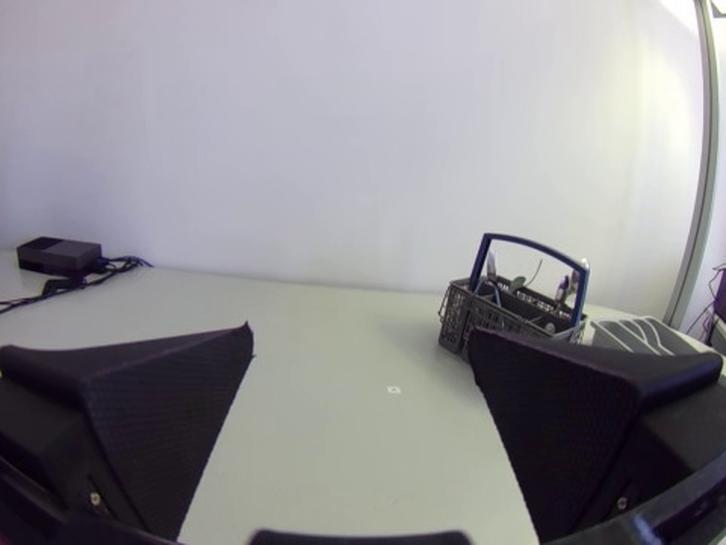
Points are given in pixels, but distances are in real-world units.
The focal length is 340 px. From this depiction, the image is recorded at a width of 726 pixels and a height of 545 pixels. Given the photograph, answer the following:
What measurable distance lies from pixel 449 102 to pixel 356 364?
0.602 meters

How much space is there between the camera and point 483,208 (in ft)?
2.636

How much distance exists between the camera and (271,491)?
0.280 meters

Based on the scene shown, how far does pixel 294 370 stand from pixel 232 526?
268mm

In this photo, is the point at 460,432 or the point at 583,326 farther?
the point at 583,326

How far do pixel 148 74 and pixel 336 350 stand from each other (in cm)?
74.5

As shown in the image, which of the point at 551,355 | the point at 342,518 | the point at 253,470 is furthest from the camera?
the point at 253,470

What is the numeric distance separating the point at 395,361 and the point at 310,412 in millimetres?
186

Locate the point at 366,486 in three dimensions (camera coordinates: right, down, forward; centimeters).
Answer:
(0.4, 22.1, 30.4)

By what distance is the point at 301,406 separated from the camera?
41.1 centimetres

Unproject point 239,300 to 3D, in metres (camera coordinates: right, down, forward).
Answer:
(-0.250, 0.059, 0.665)

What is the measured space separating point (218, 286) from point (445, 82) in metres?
0.693

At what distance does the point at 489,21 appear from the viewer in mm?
636

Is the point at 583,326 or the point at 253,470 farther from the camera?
the point at 583,326

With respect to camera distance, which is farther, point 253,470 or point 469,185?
point 469,185

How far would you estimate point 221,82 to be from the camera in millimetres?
630

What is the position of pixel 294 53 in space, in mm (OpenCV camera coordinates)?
(-151, -474, 628)

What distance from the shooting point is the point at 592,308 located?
872 millimetres

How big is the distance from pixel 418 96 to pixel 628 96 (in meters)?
0.734

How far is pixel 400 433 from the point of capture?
386 millimetres

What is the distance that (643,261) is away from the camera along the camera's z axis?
93.9 centimetres

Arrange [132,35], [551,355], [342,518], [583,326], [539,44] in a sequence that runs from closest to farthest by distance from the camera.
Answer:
1. [551,355]
2. [342,518]
3. [583,326]
4. [132,35]
5. [539,44]

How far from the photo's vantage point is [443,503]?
0.287 meters
